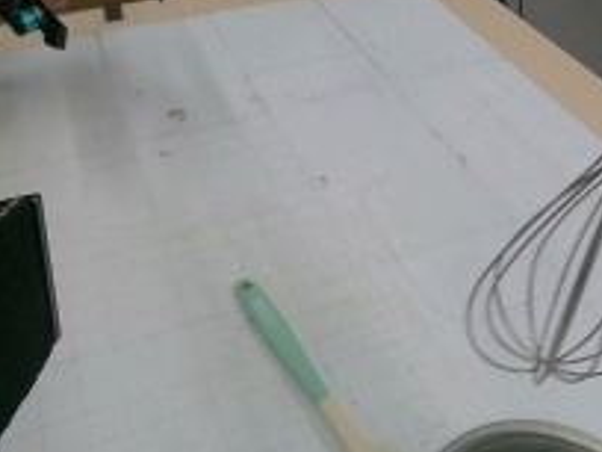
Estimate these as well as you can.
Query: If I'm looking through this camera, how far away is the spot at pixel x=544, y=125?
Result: Around 57 centimeters.
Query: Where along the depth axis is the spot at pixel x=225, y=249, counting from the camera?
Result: Around 46 centimeters.
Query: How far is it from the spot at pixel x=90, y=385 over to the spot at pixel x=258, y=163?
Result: Around 22 centimeters.
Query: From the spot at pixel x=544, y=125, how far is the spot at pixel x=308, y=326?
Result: Around 30 centimeters.
